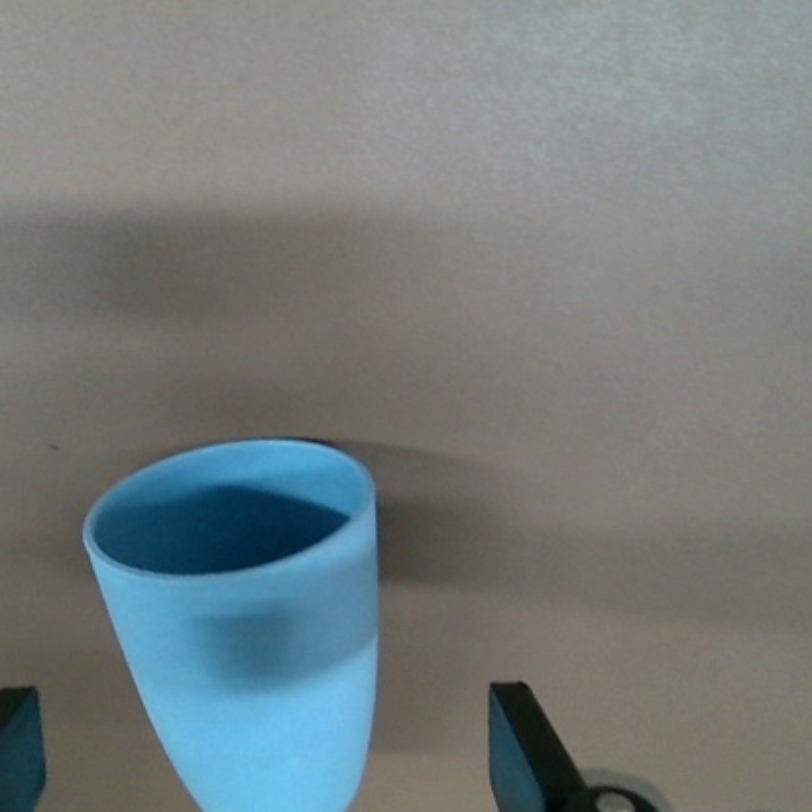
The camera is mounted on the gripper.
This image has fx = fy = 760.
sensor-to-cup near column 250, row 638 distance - 20 cm
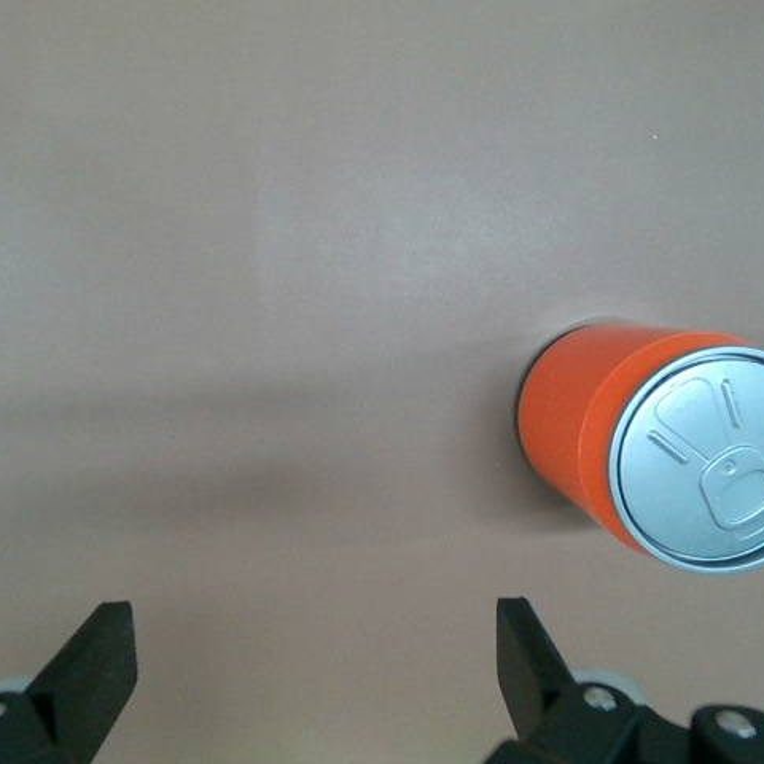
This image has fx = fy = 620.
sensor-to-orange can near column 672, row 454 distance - 44 cm
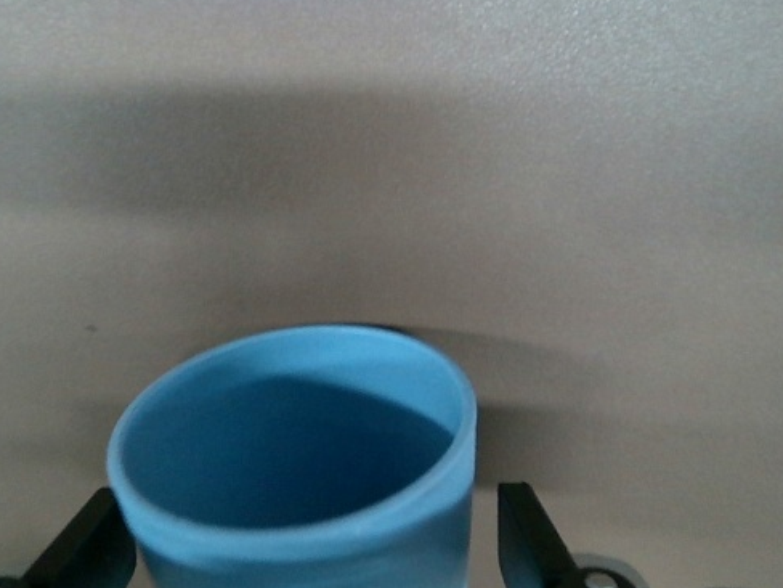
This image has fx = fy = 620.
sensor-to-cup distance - 18 cm
